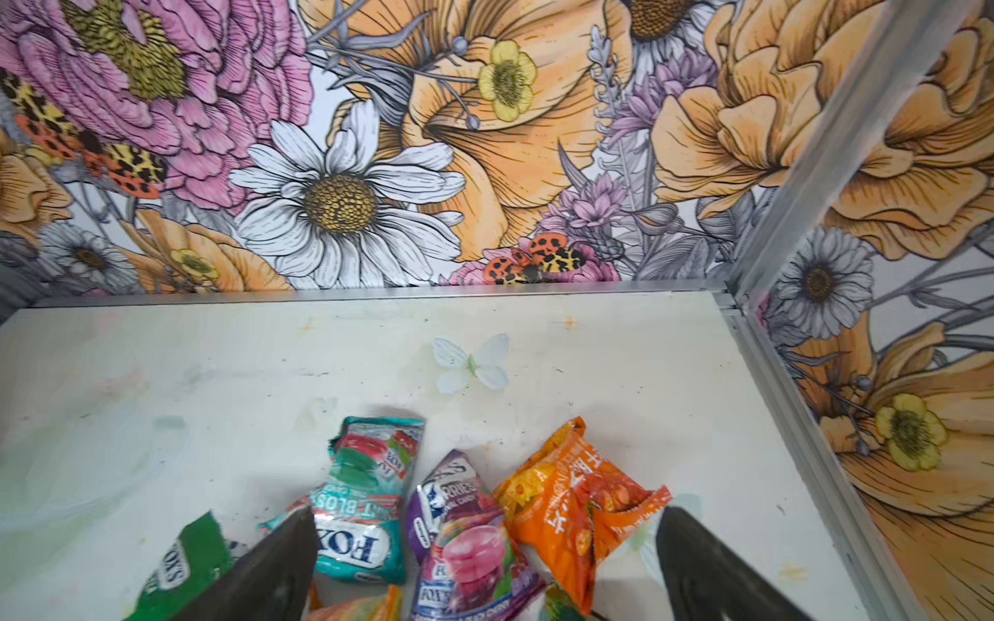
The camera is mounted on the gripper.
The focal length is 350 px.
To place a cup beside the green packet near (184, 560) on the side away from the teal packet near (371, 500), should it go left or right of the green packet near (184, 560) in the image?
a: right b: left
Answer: b: left
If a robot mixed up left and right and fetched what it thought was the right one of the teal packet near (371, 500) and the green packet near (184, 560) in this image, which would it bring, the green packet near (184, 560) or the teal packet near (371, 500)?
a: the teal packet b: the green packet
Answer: b: the green packet
